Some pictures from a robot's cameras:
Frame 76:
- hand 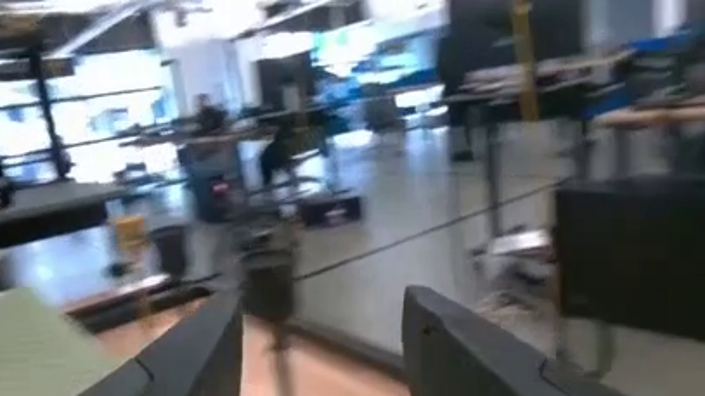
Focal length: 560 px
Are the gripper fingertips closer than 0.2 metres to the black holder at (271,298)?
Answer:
yes
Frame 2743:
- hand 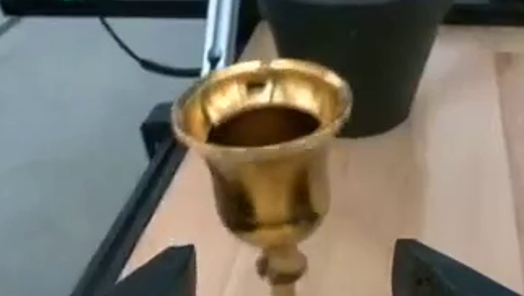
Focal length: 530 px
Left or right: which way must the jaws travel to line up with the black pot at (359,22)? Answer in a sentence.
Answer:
The black pot at (359,22) lies to the gripper's right.
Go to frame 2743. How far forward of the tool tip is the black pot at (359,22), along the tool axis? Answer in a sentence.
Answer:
The gripper's remaining advance to be level with the black pot at (359,22) is 0.184 metres.
